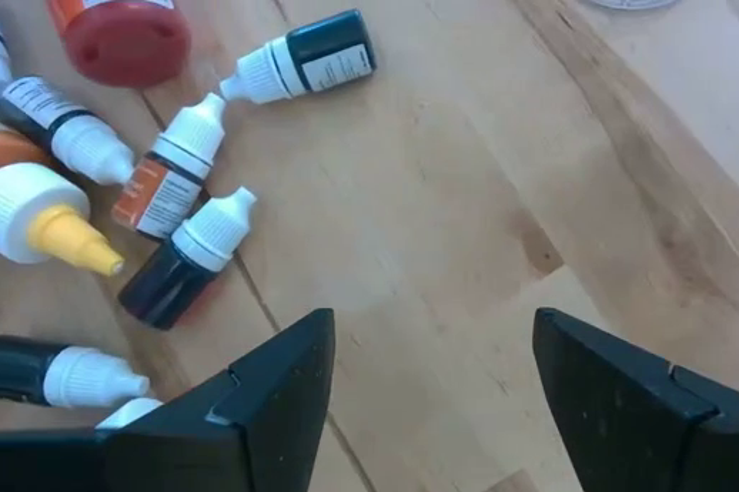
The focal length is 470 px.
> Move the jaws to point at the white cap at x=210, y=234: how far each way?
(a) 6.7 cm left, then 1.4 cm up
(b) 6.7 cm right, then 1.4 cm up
a
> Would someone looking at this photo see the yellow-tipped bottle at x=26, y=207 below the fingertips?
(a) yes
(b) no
b
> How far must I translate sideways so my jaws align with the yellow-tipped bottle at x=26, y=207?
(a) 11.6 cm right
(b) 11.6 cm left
b
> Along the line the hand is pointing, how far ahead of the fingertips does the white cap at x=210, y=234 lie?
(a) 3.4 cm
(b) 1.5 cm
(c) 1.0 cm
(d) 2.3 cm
a
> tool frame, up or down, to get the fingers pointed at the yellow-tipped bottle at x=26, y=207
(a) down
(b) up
b
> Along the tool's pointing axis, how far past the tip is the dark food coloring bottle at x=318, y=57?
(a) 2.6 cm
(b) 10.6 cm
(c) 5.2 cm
c
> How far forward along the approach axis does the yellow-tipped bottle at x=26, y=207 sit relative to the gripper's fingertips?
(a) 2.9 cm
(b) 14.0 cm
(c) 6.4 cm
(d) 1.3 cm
a
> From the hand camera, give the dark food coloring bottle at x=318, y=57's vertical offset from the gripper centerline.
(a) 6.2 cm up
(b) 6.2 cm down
a
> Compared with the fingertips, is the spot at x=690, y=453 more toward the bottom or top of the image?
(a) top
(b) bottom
b
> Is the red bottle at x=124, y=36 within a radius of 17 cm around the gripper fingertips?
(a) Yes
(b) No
a
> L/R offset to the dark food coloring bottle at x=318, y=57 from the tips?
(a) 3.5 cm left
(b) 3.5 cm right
a
